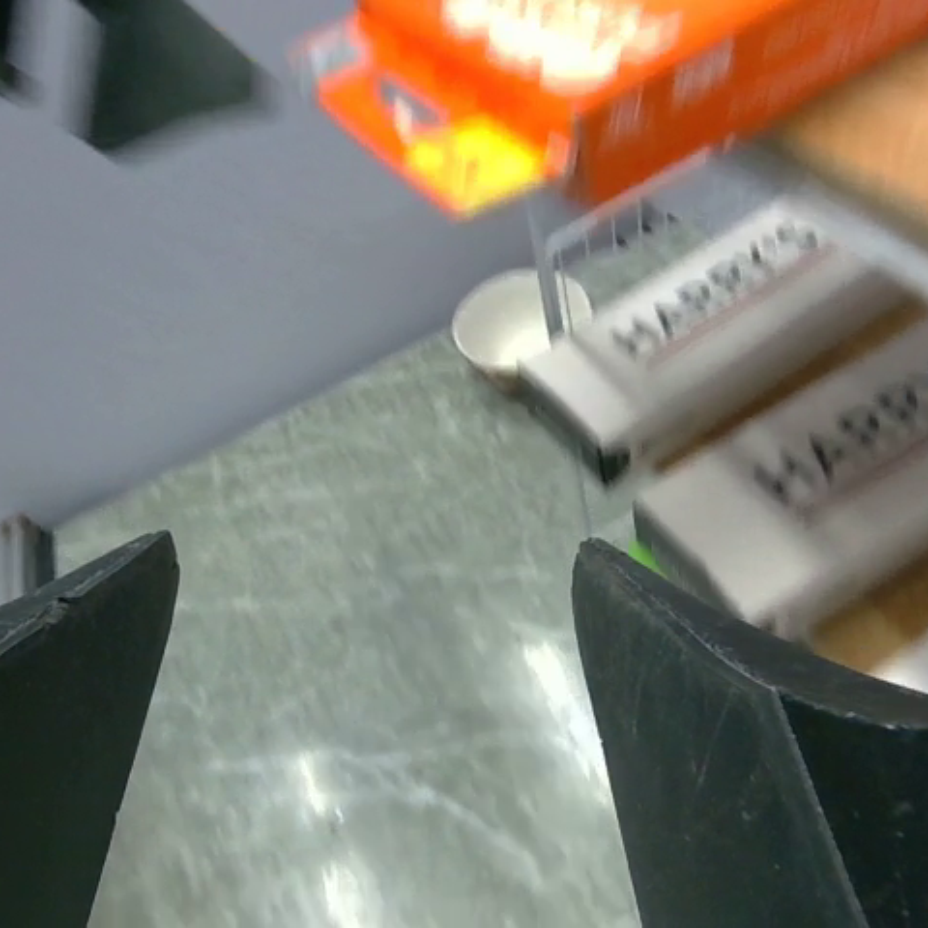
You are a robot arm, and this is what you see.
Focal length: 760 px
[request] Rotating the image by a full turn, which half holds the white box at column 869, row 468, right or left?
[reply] Right.
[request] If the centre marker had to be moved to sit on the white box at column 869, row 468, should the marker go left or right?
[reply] Right.
